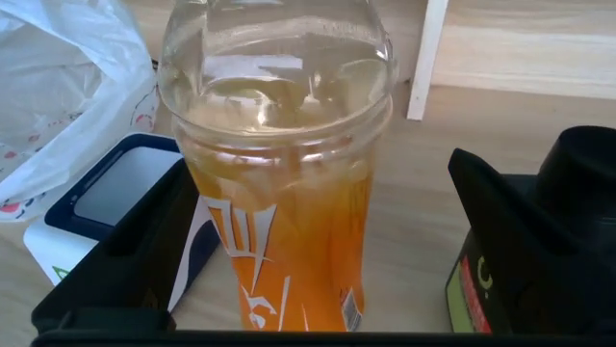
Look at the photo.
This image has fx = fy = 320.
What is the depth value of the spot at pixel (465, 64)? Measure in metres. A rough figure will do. 0.40m
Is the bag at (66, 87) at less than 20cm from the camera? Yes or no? No
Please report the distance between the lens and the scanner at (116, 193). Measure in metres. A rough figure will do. 0.21m
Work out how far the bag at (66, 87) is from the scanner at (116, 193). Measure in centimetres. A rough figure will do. 35cm
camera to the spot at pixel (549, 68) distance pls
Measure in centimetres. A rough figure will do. 36cm
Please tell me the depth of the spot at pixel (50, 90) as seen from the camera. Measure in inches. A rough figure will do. 18in
